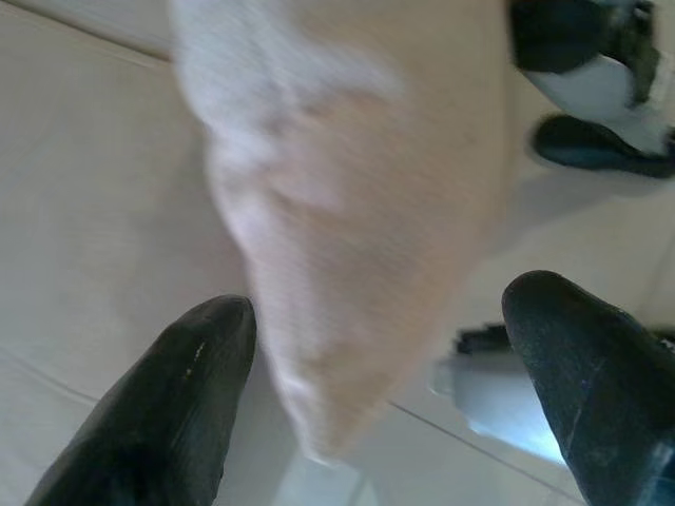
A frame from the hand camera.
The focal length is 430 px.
[request] Compared with the point at (383, 227), is the point at (218, 338) farther from the camera?
[reply] No
[request] Estimate how far from the lens the point at (174, 328) is. Use centimetres. Digits only.
[reply] 8
[request] Along the viewing direction, how far away is the point at (618, 405) in centimetres? Digits only.
[reply] 6
